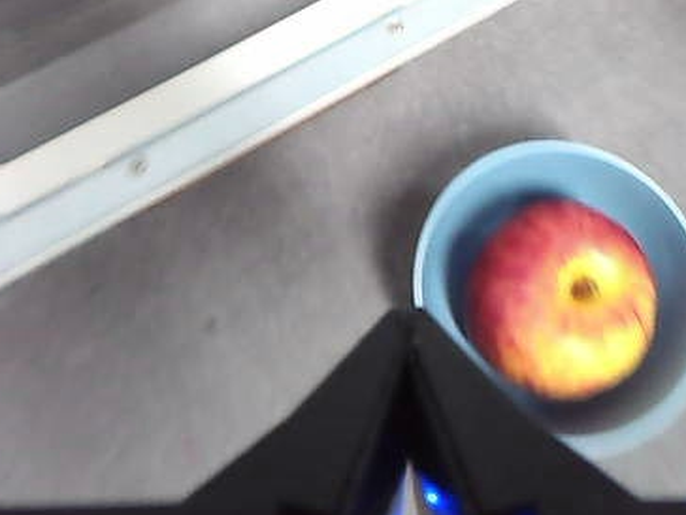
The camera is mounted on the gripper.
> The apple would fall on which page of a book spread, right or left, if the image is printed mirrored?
left
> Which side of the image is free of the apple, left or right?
left
